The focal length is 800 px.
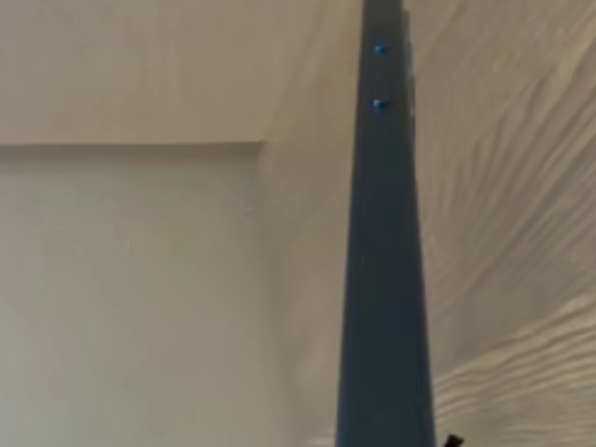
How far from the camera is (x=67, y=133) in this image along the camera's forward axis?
951 mm

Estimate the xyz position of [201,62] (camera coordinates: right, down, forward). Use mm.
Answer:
(-96, -168, 846)

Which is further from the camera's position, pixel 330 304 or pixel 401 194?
pixel 330 304

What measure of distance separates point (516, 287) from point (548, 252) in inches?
1.65

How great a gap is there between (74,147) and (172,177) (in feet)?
0.409

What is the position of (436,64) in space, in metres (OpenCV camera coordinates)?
(0.098, -0.111, 0.546)

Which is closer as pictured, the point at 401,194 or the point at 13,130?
the point at 401,194

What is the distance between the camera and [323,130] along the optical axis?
2.622 ft

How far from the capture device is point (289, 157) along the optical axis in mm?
931

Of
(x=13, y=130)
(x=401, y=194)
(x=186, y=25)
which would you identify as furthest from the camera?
(x=13, y=130)

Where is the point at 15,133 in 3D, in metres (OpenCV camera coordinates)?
(-0.311, -0.102, 0.939)

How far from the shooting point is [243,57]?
2.763 ft

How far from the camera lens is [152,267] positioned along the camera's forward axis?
1.023 metres

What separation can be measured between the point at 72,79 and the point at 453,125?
0.469 m

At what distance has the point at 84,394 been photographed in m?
0.952

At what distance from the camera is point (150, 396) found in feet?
3.168

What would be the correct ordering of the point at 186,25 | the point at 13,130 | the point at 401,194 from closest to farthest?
the point at 401,194
the point at 186,25
the point at 13,130

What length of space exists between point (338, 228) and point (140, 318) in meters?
0.335

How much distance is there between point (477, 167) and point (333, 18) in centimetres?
30.7

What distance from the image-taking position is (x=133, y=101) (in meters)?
0.901

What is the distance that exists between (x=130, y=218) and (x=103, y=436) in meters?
0.268

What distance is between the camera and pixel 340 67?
0.734m
